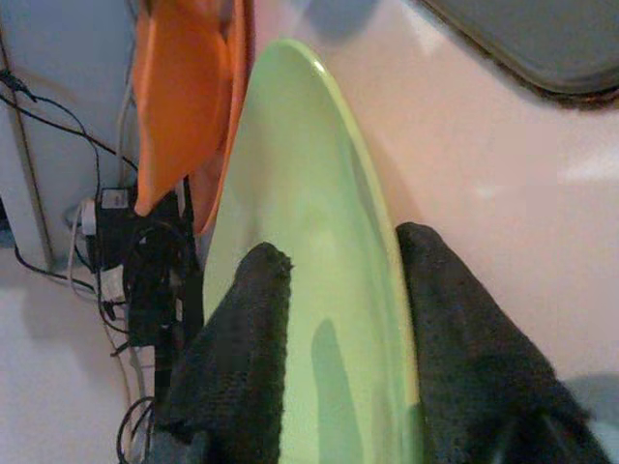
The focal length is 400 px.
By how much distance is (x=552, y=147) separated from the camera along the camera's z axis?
0.076 meters

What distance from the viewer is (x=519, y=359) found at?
0.204ft

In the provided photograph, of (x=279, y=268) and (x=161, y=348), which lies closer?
(x=279, y=268)

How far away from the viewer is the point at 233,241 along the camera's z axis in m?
0.255

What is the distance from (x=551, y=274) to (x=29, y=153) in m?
0.640

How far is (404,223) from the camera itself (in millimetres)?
101

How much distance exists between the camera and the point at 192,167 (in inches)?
11.26

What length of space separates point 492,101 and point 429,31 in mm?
32

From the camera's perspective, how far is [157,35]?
0.230m

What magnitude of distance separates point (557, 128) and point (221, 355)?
0.247ft

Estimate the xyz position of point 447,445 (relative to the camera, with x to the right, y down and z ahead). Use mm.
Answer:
(21, 34, 62)

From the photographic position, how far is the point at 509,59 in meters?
0.082

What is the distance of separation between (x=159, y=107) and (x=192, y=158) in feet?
0.164

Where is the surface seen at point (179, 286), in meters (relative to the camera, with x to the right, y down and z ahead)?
(-0.156, 0.062, 0.448)

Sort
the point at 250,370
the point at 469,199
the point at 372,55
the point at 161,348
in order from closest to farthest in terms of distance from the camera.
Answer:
the point at 250,370 < the point at 469,199 < the point at 372,55 < the point at 161,348

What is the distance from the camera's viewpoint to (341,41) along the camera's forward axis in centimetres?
14.1

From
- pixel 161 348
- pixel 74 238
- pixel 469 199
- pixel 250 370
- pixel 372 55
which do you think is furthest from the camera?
pixel 74 238

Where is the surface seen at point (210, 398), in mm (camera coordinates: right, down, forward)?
(-16, 26, 60)

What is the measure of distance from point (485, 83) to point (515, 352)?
0.060m

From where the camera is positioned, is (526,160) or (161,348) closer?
(526,160)

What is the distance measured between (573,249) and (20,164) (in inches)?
25.52

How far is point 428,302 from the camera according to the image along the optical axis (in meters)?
0.074

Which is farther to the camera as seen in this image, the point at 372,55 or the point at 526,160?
the point at 372,55
